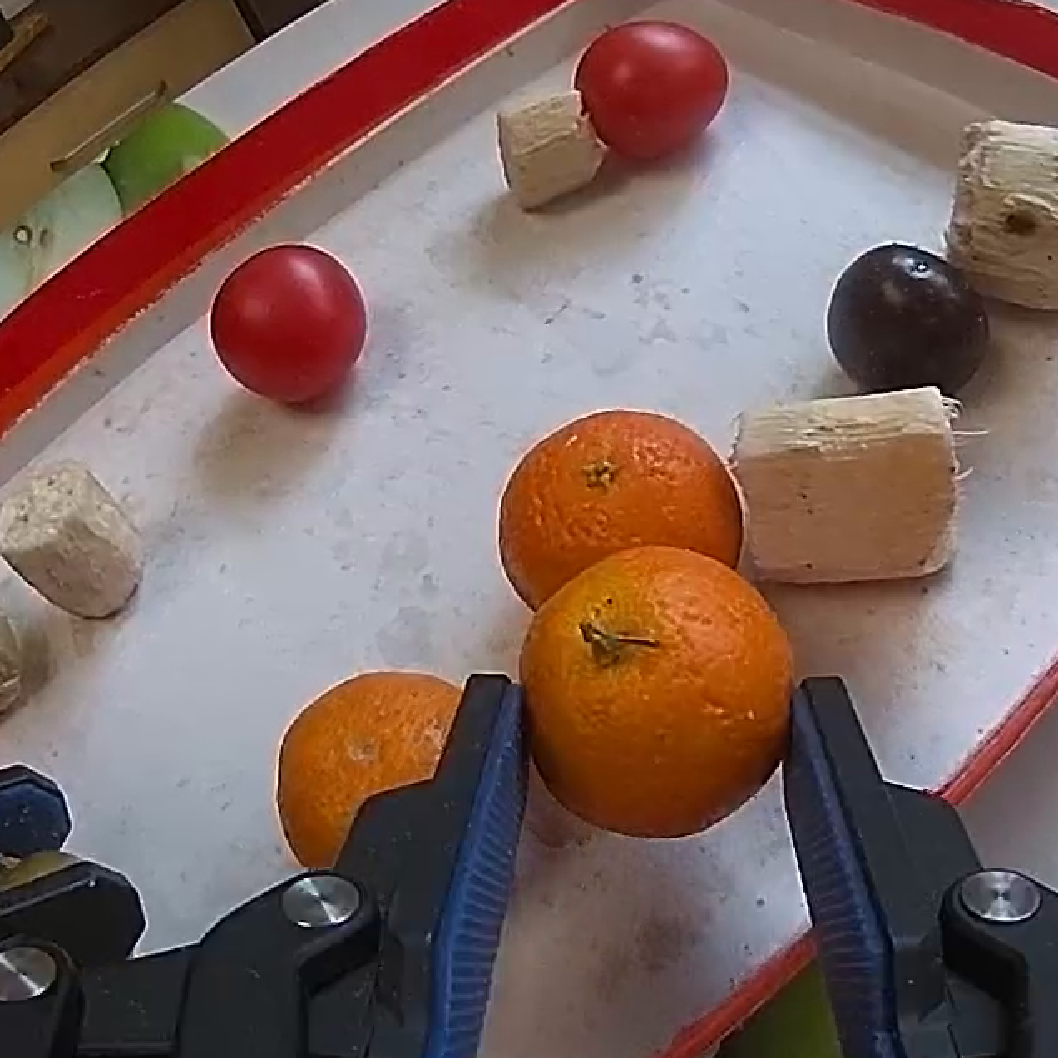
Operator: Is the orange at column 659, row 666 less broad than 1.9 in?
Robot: Yes
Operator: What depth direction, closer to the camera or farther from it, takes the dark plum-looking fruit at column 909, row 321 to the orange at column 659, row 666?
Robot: Closer
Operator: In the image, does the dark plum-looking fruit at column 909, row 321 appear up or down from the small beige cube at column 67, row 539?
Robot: Up
